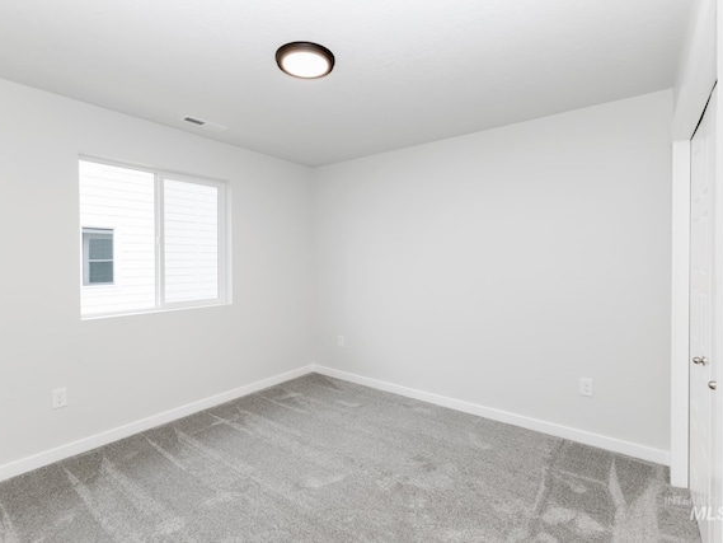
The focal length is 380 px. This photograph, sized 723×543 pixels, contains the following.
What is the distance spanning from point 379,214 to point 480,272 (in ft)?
3.95

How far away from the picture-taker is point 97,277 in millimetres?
2867

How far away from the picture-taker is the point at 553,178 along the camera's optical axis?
9.54 feet

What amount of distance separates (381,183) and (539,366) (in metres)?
2.18

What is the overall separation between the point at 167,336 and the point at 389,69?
2.61 meters

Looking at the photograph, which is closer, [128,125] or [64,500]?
[64,500]

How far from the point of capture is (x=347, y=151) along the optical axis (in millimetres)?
3828

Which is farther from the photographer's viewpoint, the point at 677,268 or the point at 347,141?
the point at 347,141

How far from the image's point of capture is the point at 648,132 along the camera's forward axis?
2539 mm

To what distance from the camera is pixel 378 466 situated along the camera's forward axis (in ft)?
8.17

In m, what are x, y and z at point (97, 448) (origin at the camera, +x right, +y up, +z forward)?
(-1.87, -1.25, 2.66)

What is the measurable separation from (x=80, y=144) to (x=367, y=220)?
2.46 metres

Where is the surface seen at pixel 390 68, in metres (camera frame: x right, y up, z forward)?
(0.16, 1.15, 2.17)

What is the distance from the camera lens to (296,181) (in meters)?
4.27

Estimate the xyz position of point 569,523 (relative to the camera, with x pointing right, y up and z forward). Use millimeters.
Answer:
(1047, -1267, 1964)

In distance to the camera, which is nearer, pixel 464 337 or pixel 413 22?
pixel 413 22

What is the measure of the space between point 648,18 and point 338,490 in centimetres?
283

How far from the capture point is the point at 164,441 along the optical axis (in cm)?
277

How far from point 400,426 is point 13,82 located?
11.5ft

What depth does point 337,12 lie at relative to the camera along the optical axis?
5.51 feet

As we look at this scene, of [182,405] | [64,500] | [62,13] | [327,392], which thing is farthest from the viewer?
[327,392]

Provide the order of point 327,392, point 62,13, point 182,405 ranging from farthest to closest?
1. point 327,392
2. point 182,405
3. point 62,13

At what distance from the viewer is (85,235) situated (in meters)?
2.81
